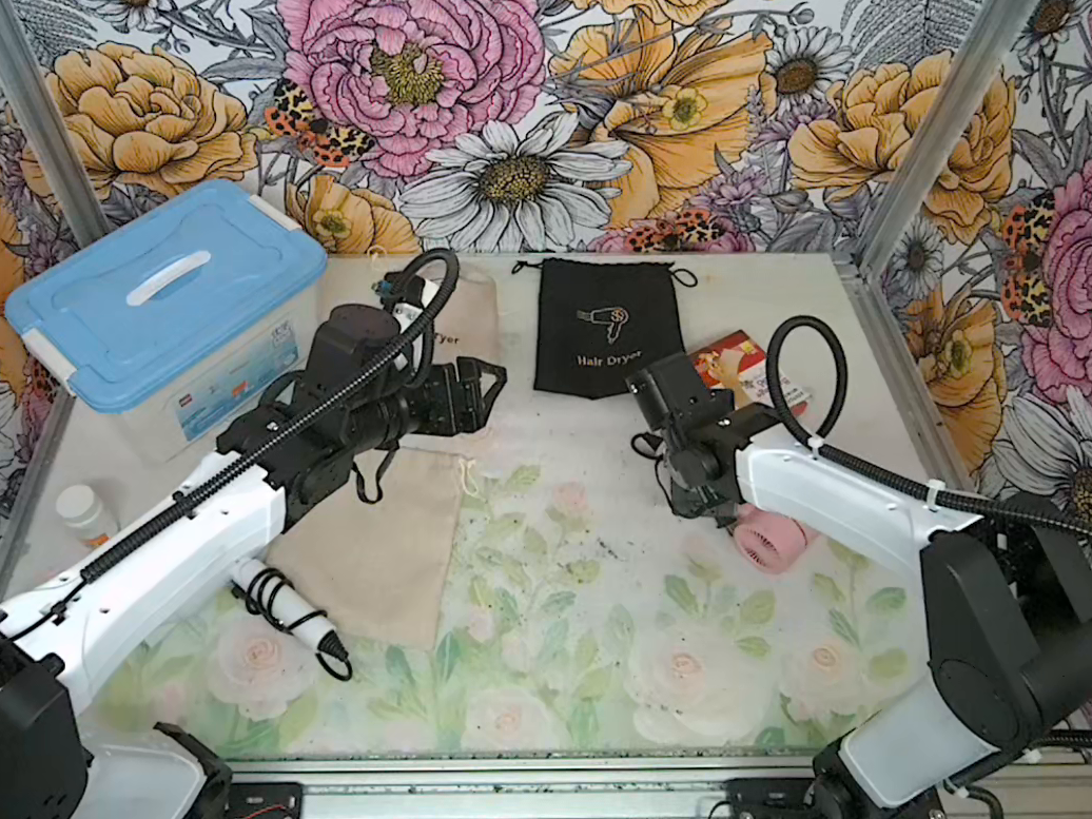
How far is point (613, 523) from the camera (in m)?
0.967
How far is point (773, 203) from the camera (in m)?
1.215
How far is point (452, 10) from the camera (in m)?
0.981
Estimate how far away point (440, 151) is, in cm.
113.7
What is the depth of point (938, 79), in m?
1.052
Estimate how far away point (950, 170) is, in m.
1.091
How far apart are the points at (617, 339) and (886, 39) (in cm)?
50.9
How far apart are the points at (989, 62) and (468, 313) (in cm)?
72.4
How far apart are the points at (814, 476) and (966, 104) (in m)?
0.723
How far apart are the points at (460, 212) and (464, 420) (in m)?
0.575
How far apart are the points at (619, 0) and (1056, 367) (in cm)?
65.5
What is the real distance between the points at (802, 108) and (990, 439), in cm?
49.0
